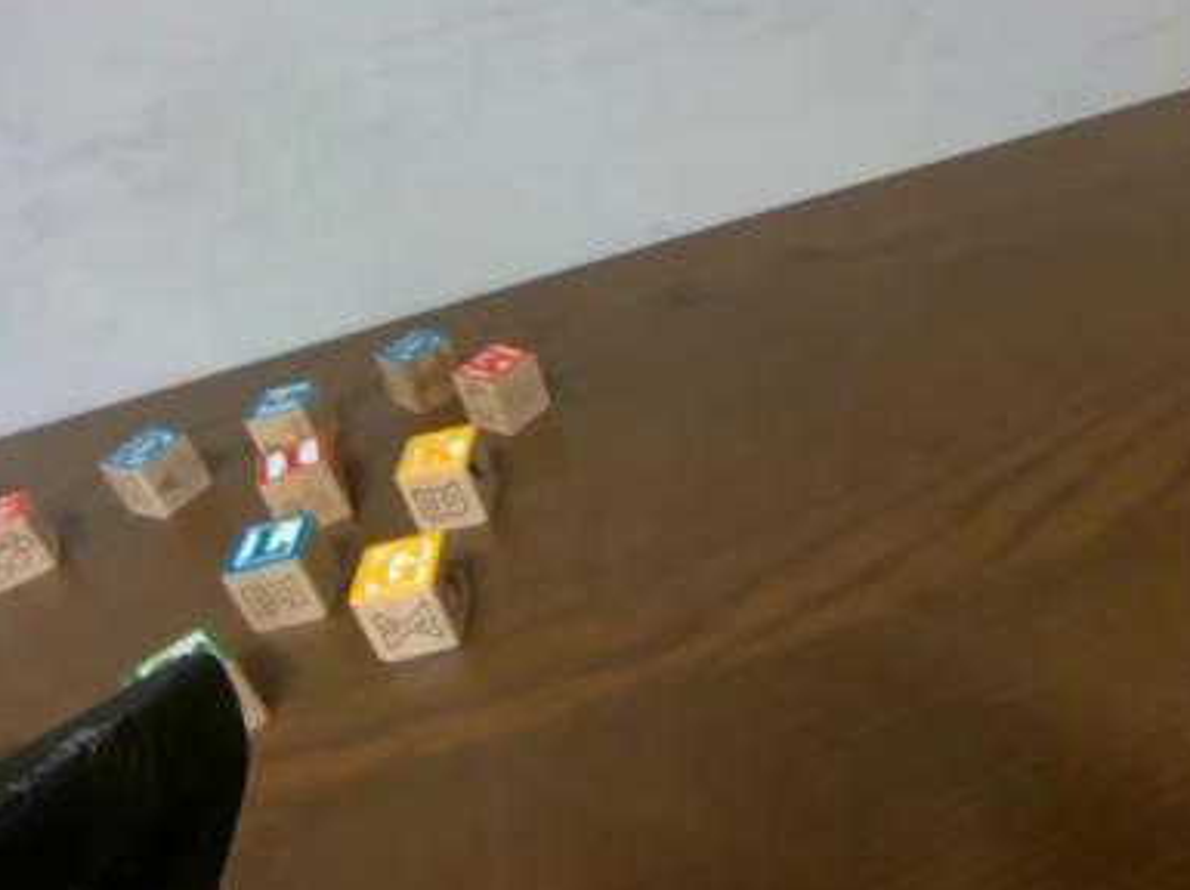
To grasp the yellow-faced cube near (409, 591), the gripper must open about 0.037 metres.
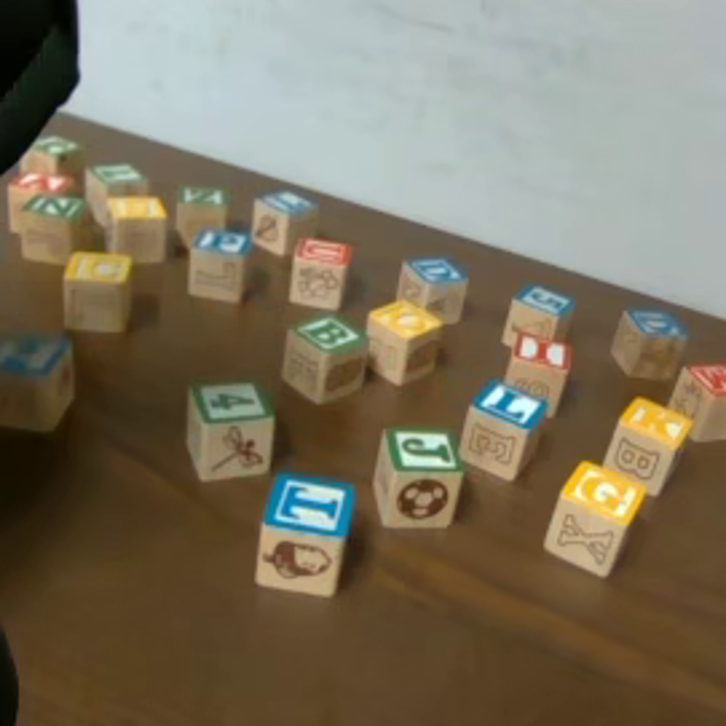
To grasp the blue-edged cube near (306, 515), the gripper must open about 0.031 metres.
